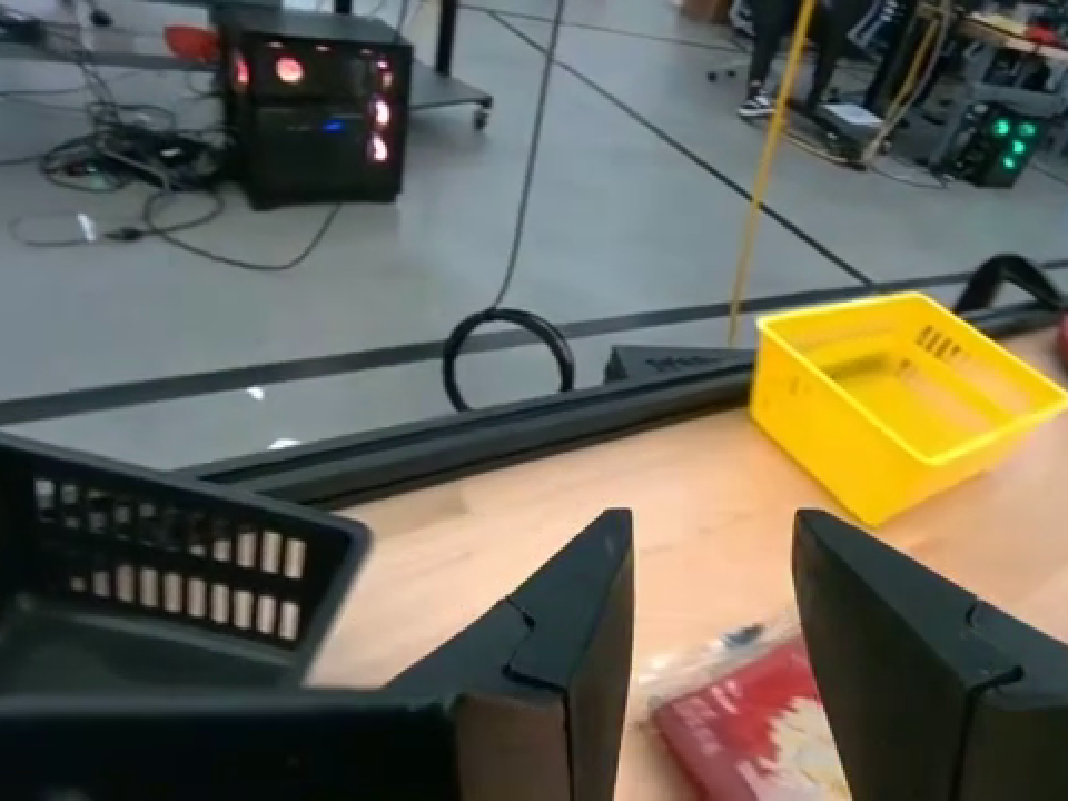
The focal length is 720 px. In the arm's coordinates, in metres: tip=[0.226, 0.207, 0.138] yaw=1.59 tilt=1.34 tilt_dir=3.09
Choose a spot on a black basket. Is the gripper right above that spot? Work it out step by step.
Black basket: at (127, 579)
Going straight down, the gripper lands: below the image
Gap right in the image ≈ -0.134 m
Gap up in the image ≈ 0.067 m
Image right, in the arm's axes = (cos(yaw), sin(yaw)) = (cos(1.59), sin(1.59)) = (-0.019, 1.000)
Image up, in the arm's axes = (-sin(yaw), cos(yaw)) = (-1.000, -0.019)
Move = gap right × image right + gap up × image up = -0.134 × (-0.019, 1.000) + 0.067 × (-1.000, -0.019) = (-0.064, -0.135) m
New position = tip + move = (0.226, 0.207) + (-0.064, -0.135) = (0.162, 0.072) m
Distance to move = √((-0.064)² + (-0.135)²) = 0.149 m
Lined up (within 0.02 m)? 0.149 ≥ 0.02, so no
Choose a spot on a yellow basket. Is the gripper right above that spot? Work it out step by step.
Yellow basket: at (897, 401)
Going straight down, the gripper lands: below the image
Gap right in the image ≈ 0.181 m
Gap up in the image ≈ 0.284 m
Image right, in the arm's axes = (cos(yaw), sin(yaw)) = (cos(1.59), sin(1.59)) = (-0.019, 1.000)
Image up, in the arm's axes = (-sin(yaw), cos(yaw)) = (-1.000, -0.019)
Move = gap right × image right + gap up × image up = 0.181 × (-0.019, 1.000) + 0.284 × (-1.000, -0.019) = (-0.287, 0.176) m
New position = tip + move = (0.226, 0.207) + (-0.287, 0.176) = (-0.061, 0.383) m
Distance to move = √((-0.287)² + 0.176²) = 0.337 m
Lined up (within 0.02 m)? 0.337 ≥ 0.02, so no
